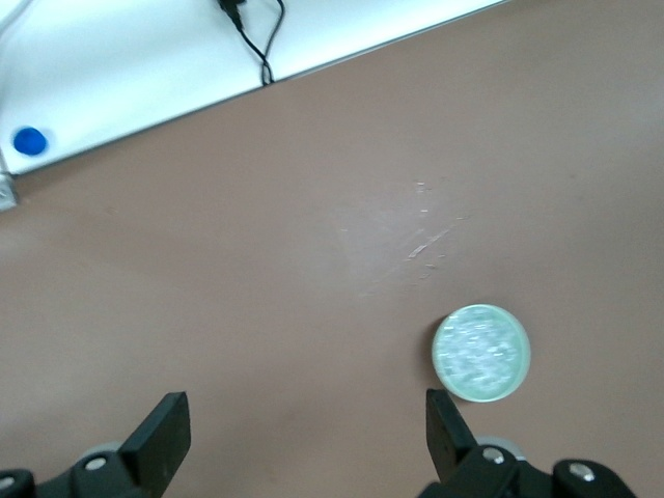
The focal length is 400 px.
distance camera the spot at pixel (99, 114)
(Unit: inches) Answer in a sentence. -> From the lens, the spot at pixel (99, 114) is about 23.7in away.
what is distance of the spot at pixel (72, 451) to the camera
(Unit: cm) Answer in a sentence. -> The z-distance from the camera to the spot at pixel (72, 451) is 55.1cm.
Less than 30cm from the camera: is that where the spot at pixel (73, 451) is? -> nope
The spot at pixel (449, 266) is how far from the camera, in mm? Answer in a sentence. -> In this image, the depth of the spot at pixel (449, 266) is roughly 625mm.
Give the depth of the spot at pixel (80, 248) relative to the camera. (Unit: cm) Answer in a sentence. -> Seen from the camera, the spot at pixel (80, 248) lies at a depth of 58.2cm.
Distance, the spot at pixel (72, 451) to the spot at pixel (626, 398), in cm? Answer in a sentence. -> The distance from the spot at pixel (72, 451) to the spot at pixel (626, 398) is 82.5cm.
